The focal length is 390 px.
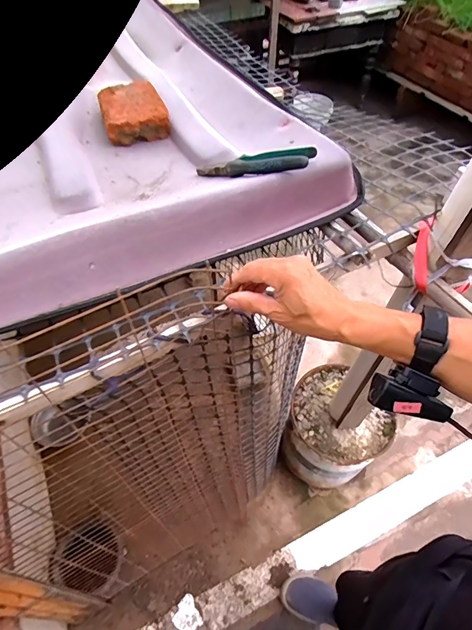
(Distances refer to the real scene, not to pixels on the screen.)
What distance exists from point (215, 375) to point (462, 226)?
1.271 ft

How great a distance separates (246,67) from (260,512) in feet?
4.457

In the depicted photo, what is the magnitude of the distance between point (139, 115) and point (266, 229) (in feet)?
1.280

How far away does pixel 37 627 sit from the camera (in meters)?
0.923

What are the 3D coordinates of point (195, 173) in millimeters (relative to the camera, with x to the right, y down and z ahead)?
(-67, -231, 646)

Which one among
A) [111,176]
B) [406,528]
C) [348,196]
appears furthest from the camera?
[406,528]

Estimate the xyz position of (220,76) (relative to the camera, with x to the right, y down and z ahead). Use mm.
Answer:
(-37, -552, 911)

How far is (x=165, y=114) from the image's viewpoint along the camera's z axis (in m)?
0.756

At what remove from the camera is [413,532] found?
1221mm

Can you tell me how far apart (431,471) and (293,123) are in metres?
1.244

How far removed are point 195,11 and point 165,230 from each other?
1368mm

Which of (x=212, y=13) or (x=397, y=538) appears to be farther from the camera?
(x=212, y=13)

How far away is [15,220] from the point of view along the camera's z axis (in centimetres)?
59.0

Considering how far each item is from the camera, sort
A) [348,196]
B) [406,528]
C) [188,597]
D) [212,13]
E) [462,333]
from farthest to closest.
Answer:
[212,13]
[406,528]
[188,597]
[348,196]
[462,333]

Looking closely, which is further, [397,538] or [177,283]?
[397,538]

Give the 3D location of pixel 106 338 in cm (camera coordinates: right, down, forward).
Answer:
(-15.5, 2.8, 47.3)

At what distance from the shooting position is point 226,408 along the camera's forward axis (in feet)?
2.165

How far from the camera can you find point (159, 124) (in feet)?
2.445

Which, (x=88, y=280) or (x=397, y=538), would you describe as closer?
(x=88, y=280)

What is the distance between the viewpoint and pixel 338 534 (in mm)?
1228

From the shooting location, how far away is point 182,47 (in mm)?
1062

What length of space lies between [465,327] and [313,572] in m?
1.094

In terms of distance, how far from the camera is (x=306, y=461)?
3.801 feet
